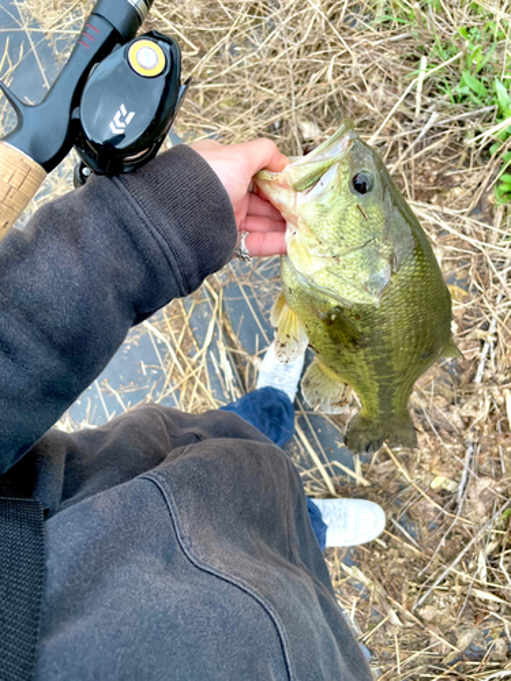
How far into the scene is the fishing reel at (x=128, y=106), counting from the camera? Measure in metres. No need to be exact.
0.33 metres

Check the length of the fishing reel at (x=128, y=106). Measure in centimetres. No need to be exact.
10 centimetres

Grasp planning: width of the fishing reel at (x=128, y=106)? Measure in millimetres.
57 millimetres

